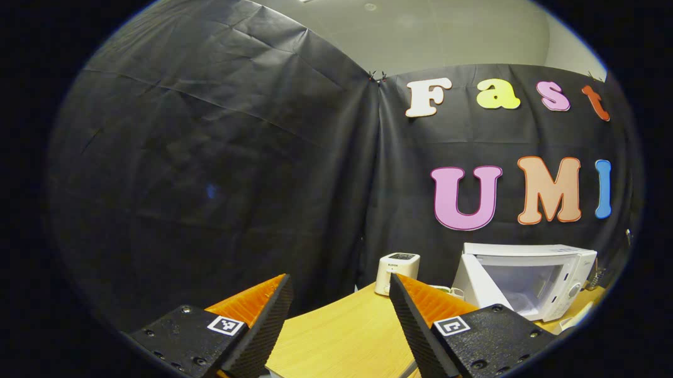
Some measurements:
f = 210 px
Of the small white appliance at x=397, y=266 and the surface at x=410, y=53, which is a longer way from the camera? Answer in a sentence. The surface at x=410, y=53 is farther.
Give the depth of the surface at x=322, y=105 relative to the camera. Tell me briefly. About 0.763m.
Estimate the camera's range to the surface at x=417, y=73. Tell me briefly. Somewhere near 1.008m.
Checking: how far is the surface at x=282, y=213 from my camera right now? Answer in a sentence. It's about 0.607m away.
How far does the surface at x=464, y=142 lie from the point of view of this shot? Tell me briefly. 0.748m.
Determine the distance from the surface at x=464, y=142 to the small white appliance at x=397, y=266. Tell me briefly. Straight line: 0.662m.
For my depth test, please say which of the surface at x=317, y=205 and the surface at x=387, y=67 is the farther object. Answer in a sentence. The surface at x=387, y=67, it's more distant.
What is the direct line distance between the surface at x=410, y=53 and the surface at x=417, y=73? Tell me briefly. approx 0.300m
